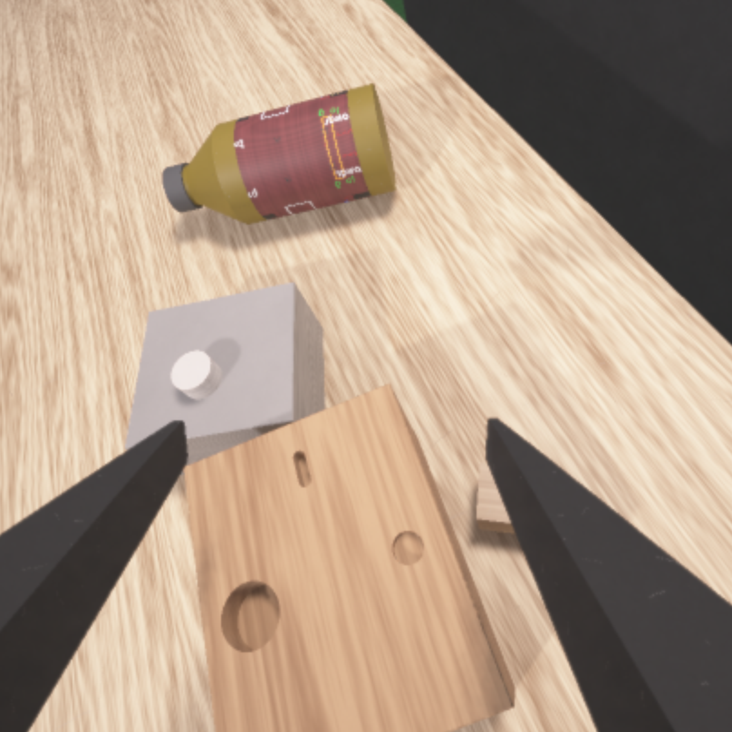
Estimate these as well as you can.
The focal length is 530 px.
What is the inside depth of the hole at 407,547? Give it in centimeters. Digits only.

0.4

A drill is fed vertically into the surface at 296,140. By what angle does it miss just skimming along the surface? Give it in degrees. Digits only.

58

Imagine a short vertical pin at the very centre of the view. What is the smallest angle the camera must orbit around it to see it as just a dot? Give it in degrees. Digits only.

30

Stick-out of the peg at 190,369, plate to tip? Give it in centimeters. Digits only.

1.1

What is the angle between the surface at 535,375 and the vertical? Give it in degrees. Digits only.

90

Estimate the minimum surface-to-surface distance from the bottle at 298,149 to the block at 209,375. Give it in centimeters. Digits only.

7.5

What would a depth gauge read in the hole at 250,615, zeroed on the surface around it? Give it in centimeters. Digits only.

1.2

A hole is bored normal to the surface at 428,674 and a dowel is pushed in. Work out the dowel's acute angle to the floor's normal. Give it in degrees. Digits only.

0

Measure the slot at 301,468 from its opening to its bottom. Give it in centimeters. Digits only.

0.7

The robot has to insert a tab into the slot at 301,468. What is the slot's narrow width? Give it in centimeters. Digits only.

0.5

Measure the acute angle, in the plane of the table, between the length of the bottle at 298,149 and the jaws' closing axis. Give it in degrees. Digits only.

4

